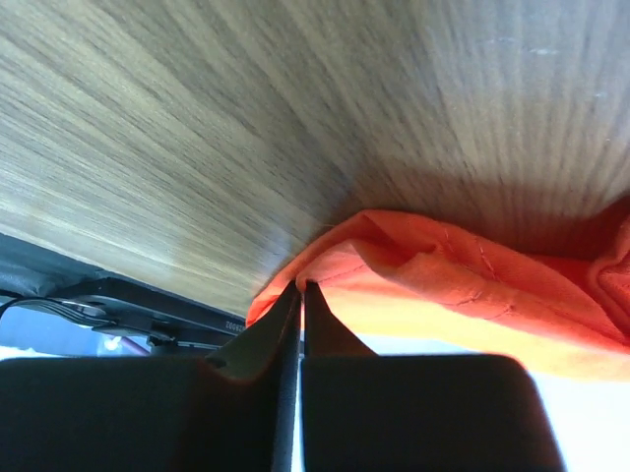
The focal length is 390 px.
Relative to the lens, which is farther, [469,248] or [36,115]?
[469,248]

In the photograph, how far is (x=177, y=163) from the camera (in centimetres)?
7.9

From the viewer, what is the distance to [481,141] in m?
0.07

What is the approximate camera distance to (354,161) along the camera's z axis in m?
0.07

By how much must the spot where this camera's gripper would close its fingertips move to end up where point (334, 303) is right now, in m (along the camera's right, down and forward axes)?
(0.012, 0.006, 0.003)

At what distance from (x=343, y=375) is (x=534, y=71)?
0.05 metres

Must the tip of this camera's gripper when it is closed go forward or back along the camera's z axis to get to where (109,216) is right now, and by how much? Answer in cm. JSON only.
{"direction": "back", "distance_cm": 4.1}

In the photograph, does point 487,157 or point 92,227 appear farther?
point 92,227

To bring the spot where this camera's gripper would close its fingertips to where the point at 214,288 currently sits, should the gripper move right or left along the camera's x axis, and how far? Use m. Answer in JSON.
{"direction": "left", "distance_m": 0.041}

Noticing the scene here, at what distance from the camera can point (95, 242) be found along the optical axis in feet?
0.42

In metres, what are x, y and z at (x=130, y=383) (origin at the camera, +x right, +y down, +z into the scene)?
(-0.016, 0.012, 0.033)

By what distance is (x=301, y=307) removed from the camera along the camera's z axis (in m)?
0.12

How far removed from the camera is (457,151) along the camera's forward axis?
6.8 cm

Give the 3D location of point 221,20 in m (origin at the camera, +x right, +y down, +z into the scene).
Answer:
(-0.012, -0.027, 0.048)

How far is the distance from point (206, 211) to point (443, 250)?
5.9 cm

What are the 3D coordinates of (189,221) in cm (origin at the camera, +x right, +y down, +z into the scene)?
(-3.5, -0.5, 10.6)

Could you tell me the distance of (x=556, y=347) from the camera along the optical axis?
6.30 inches

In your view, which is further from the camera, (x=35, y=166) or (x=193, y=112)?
(x=35, y=166)

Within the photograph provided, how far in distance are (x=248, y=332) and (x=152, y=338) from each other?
18.3 centimetres

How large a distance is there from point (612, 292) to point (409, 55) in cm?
8.1

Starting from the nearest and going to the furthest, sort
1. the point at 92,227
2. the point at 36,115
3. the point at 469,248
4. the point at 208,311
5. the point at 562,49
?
the point at 562,49, the point at 36,115, the point at 469,248, the point at 92,227, the point at 208,311

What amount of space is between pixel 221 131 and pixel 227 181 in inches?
0.69

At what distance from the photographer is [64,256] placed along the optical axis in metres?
0.15

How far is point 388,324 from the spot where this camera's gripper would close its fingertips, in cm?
4.7

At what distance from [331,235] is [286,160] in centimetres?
3.0

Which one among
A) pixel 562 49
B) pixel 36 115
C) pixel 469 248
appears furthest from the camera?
pixel 469 248

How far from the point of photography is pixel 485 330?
6.17 inches
